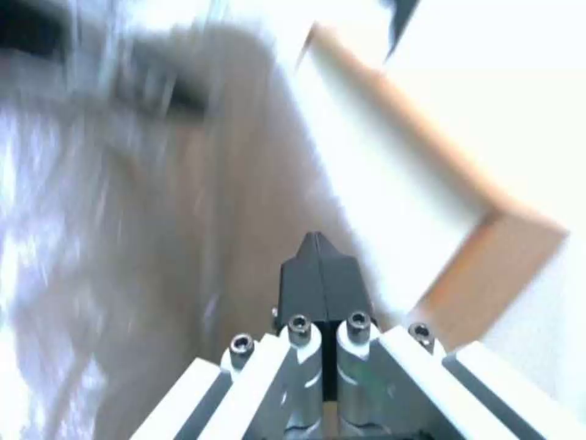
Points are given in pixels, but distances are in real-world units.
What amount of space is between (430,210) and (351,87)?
0.183 metres

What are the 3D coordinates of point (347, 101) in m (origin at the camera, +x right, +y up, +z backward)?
(0.080, 0.133, -0.440)

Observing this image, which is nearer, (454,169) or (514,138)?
(454,169)

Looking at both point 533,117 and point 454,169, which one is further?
point 533,117

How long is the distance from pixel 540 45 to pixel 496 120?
0.364 ft

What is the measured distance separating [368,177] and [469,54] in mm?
413

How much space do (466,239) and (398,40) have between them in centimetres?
59.6

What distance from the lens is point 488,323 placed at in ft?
1.847

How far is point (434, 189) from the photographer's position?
0.330 metres

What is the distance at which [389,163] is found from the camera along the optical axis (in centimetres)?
37.8

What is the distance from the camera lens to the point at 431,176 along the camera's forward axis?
333 mm

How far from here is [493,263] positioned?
35.4 cm

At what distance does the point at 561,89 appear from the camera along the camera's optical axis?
50.4 cm

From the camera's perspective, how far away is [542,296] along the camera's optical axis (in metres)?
0.506

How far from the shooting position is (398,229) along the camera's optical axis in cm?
36.7

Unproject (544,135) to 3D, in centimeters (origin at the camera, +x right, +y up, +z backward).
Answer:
(44.3, 11.4, -51.8)

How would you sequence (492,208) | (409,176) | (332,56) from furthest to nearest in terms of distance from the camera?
(332,56) > (409,176) > (492,208)

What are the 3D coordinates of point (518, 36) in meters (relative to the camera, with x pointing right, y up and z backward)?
(0.428, 0.264, -0.559)

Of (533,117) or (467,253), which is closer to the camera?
(467,253)

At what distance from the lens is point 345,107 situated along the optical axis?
1.450 feet

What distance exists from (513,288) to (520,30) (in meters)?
0.365

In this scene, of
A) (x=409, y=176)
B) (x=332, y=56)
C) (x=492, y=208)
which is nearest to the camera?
(x=492, y=208)

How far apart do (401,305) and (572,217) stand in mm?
356
